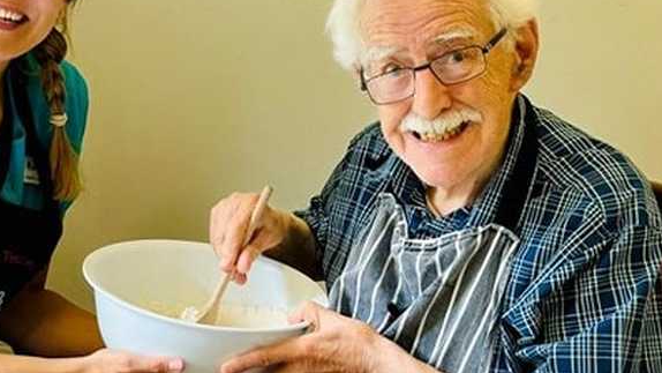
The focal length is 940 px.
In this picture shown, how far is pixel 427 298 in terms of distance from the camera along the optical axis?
1219 millimetres

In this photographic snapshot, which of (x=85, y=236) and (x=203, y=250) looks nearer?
(x=203, y=250)

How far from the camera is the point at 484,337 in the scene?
46.5 inches

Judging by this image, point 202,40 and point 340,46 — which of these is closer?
point 340,46

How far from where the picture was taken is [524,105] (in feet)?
4.10

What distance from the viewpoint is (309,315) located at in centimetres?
123

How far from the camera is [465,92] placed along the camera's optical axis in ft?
3.83

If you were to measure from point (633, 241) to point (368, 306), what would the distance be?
362mm

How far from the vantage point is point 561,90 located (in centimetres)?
180

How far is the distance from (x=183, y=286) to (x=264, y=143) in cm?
54

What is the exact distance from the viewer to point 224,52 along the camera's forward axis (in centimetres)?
188

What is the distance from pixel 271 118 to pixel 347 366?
0.80 meters

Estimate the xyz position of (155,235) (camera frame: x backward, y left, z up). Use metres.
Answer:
(-2.07, 0.39, -0.11)

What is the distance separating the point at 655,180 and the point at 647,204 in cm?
74

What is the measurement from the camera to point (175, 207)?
2026mm

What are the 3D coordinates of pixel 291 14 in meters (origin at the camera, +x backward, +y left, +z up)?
(-1.83, 0.08, 0.33)

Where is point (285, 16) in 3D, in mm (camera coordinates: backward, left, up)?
(-1835, 89, 331)

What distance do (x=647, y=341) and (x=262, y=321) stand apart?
1.83 feet

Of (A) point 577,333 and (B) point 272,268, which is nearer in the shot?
(A) point 577,333

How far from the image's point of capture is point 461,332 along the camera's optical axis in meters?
1.20

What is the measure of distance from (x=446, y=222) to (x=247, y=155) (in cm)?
78

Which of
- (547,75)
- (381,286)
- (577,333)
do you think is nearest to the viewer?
(577,333)

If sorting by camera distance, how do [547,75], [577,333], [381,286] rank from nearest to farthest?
[577,333], [381,286], [547,75]
